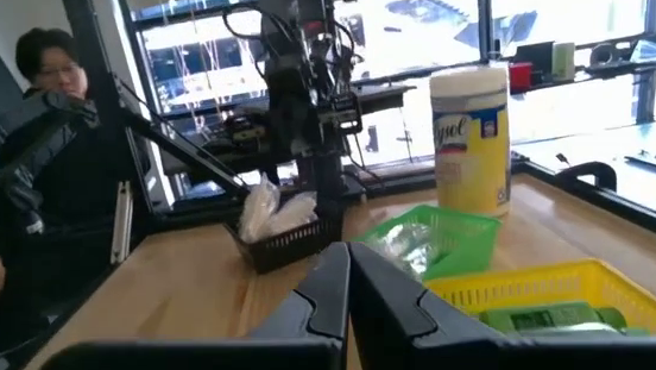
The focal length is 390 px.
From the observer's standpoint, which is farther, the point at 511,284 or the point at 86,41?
the point at 86,41

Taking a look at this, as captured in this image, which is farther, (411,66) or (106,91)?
(411,66)

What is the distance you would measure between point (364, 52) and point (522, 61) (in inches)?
57.71

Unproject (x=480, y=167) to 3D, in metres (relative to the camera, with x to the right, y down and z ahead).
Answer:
(0.213, -0.025, 0.546)

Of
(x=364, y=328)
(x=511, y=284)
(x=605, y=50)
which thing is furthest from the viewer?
(x=605, y=50)

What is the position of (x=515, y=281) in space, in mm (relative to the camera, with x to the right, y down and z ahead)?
(162, 84, 337)

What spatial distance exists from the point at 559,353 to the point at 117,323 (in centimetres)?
52.0

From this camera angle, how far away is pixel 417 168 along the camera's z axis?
80.4cm

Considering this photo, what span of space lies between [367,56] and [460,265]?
3319mm

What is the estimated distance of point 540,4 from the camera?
3.38m

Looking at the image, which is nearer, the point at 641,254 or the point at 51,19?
the point at 641,254

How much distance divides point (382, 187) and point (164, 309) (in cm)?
43.7

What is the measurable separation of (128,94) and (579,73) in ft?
8.11

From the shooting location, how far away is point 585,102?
3.33 m

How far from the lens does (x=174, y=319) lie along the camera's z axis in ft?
1.45

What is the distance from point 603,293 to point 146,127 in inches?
27.44

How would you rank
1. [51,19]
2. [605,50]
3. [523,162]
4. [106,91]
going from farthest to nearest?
[51,19] > [605,50] > [523,162] > [106,91]

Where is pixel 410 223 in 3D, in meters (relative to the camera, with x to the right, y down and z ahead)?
(0.106, 0.049, 0.500)

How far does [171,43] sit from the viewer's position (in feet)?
10.75

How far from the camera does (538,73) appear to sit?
2300 millimetres

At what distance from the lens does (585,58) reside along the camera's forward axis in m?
2.45

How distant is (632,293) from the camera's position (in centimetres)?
29.6

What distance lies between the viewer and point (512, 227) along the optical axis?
1.754 feet
